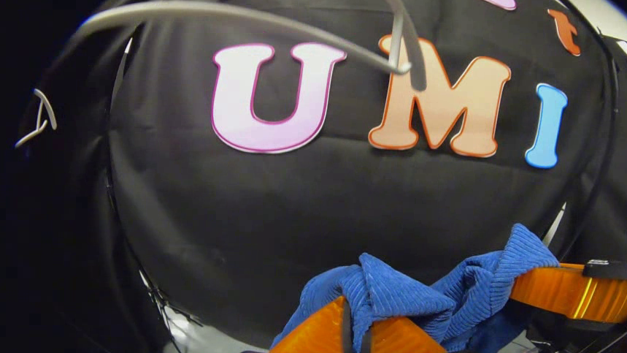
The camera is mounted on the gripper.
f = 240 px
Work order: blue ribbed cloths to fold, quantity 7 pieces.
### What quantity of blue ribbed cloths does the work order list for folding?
The work order lists 7 pieces.

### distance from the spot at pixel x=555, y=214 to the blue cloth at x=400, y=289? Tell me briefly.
I get 781mm.

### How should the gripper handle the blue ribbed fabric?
Pinch a fold of it firmly and lift it slowly so it doesn't slip or snag.

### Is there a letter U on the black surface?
Yes, there is a U.

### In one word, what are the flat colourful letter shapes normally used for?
Decoration

